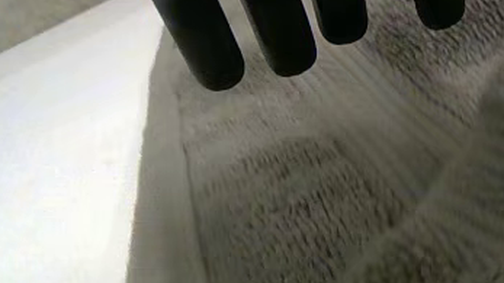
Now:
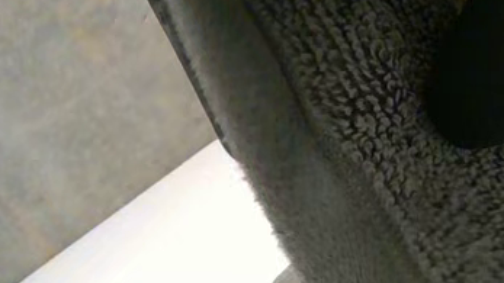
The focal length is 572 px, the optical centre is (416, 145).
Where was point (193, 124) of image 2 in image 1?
out of view
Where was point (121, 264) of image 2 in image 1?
[14, 81]
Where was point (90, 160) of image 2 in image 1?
out of view
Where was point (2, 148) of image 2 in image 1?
out of view
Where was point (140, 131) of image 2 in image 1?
out of view
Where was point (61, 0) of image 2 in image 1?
out of view
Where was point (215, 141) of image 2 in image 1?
out of view
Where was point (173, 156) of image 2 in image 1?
out of view
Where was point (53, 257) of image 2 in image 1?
out of view
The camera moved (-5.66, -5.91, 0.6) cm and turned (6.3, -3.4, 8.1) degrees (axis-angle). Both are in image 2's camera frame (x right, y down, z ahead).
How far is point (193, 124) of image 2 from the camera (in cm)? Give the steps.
In image 1: out of view, so can't triangulate
Depth: about 64.0 cm
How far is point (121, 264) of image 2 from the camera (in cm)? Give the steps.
In image 1: (14, 81)
Lens distortion: too large to triangulate
Depth: about 50.1 cm
